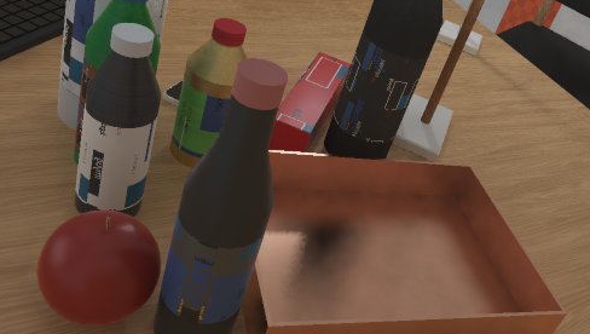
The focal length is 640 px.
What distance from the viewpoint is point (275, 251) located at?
59.6 cm

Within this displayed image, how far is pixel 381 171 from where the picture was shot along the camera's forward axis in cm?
68.5

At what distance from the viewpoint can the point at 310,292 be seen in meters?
0.567

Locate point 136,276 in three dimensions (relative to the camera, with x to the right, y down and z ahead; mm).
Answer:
(-108, 75, 463)

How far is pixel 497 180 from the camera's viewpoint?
79.2cm

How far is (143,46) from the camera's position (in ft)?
1.611

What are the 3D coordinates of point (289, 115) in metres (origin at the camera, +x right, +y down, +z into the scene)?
(-0.005, -0.057, 0.711)

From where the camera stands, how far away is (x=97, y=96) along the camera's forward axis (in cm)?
50.7

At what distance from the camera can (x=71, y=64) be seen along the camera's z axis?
62.5 cm

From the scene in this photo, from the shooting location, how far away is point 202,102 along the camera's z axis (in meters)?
0.616

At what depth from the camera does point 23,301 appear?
0.498 metres
